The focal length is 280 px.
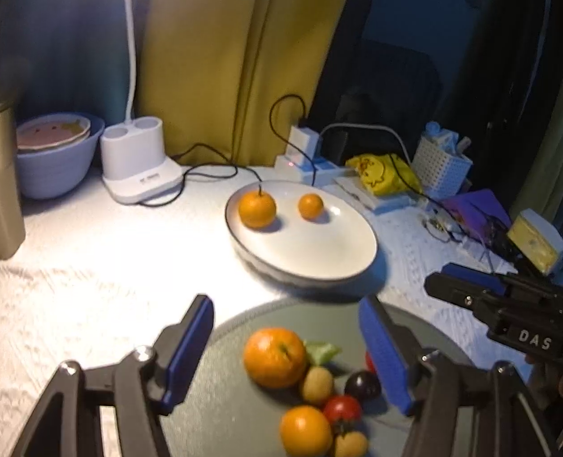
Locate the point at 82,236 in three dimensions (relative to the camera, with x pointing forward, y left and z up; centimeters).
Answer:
(23.6, 21.2, -0.8)

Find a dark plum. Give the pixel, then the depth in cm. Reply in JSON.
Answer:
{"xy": [362, 385], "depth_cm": 16.7}

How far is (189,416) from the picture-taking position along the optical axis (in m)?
0.142

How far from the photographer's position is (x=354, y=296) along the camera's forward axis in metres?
0.269

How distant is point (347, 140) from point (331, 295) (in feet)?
0.948

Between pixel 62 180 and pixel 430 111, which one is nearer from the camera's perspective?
pixel 62 180

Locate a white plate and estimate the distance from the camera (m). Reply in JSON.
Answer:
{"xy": [309, 252], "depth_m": 0.304}

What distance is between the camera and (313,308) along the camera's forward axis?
24.5cm

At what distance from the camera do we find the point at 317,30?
304 millimetres

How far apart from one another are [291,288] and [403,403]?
203 millimetres

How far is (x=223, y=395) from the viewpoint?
0.161m

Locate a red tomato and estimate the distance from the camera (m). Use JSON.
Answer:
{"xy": [343, 408], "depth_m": 0.146}

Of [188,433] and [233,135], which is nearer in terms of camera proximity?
[188,433]

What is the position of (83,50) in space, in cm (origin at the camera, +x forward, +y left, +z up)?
(22.2, 25.1, 22.6)

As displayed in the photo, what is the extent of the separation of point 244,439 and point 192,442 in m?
0.033

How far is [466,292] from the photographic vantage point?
14.7 cm

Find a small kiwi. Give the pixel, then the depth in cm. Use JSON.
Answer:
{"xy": [317, 385], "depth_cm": 16.1}

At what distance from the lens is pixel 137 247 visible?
25.1cm

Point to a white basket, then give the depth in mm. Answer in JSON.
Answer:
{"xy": [443, 162], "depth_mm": 457}

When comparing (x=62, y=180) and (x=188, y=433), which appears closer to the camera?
(x=188, y=433)

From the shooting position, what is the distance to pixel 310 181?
0.429m

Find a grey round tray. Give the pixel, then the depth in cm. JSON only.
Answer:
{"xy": [218, 435], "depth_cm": 13.6}

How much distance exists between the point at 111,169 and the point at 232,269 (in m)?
0.211
